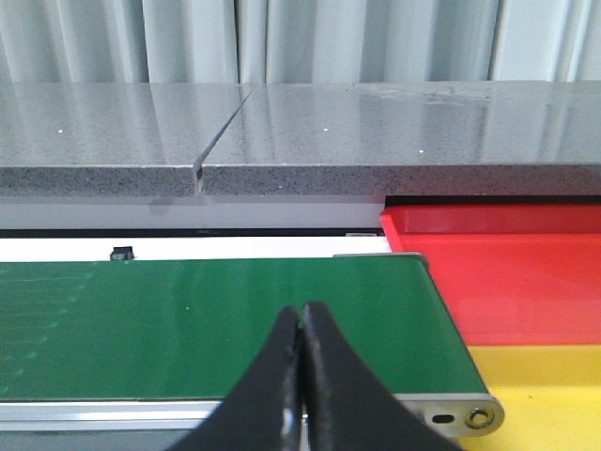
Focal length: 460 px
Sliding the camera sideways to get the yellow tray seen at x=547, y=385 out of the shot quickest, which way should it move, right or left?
left

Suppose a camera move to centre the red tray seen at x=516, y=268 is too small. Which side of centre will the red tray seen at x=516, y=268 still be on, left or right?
right

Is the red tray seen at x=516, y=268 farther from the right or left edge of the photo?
left

